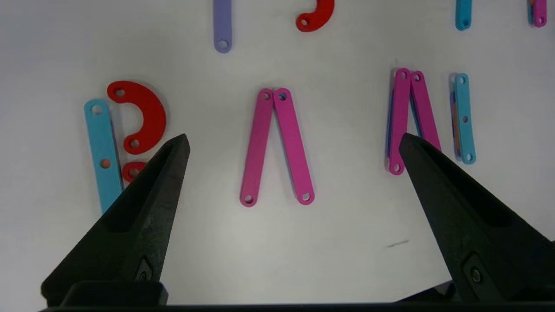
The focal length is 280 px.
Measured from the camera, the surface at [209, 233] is 29.7 cm away.
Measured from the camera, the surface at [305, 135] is 32.1 cm away.
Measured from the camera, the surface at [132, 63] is 27.6 cm away.
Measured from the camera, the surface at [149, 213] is 8.0 cm away.
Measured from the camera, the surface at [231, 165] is 30.1 cm away.
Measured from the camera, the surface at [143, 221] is 7.7 cm away.
